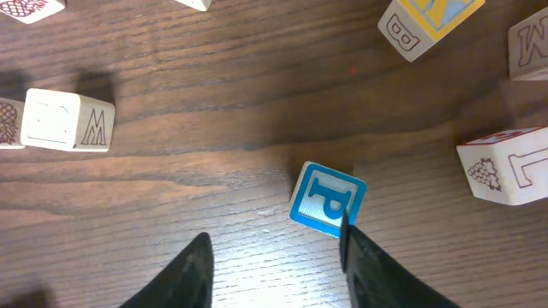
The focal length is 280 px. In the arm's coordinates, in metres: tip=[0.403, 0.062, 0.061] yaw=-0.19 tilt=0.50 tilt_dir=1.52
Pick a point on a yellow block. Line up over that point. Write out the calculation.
Yellow block: at (438, 14)
Where the gripper would land: (280, 219)
Gap right in the picture ~ 0.075 m
Gap up in the picture ~ 0.102 m
Picture right, in the arm's axes = (cos(yaw), sin(yaw)) = (cos(-0.19), sin(-0.19)) = (0.982, -0.189)
Picture up, in the arm's axes = (-sin(yaw), cos(yaw)) = (0.189, 0.982)
Move = gap right * picture right + gap up * picture up = 0.075 * (0.982, -0.189) + 0.102 * (0.189, 0.982) = (0.093, 0.086) m
Goal = tip + move = (0.403, 0.062) + (0.093, 0.086) = (0.496, 0.148) m
Length of the move = sqrt(0.093**2 + 0.086**2) = 0.127 m
Lined up before moving (within 0.02 m)? 0.127 >= 0.02, so no
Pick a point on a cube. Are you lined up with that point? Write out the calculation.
Cube: at (12, 107)
Where the gripper would land: (280, 219)
Gap right in the picture ~ -0.161 m
Gap up in the picture ~ 0.065 m
Picture right, in the arm's axes = (cos(yaw), sin(yaw)) = (cos(-0.19), sin(-0.19)) = (0.982, -0.189)
Picture up, in the arm's axes = (-sin(yaw), cos(yaw)) = (0.189, 0.982)
Move = gap right * picture right + gap up * picture up = -0.161 * (0.982, -0.189) + 0.065 * (0.189, 0.982) = (-0.146, 0.094) m
Goal = tip + move = (0.403, 0.062) + (-0.146, 0.094) = (0.257, 0.156) m
Length of the move = sqrt((-0.146)**2 + 0.094**2) = 0.174 m
Lined up (within 0.02 m)? 0.174 >= 0.02, so no
